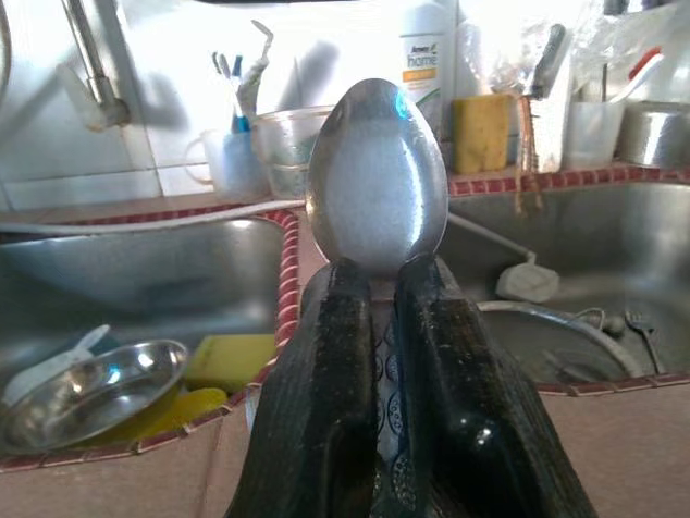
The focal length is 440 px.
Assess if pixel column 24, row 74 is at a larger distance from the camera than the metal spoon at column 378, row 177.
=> Yes.
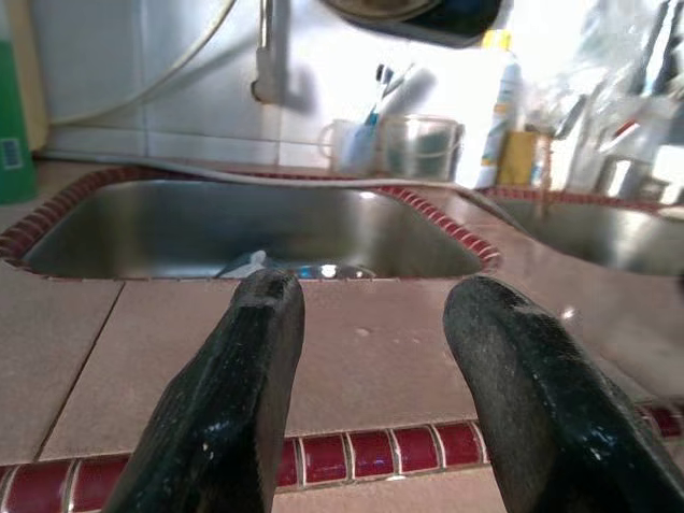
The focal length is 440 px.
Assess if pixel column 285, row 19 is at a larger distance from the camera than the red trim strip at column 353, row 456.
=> Yes.
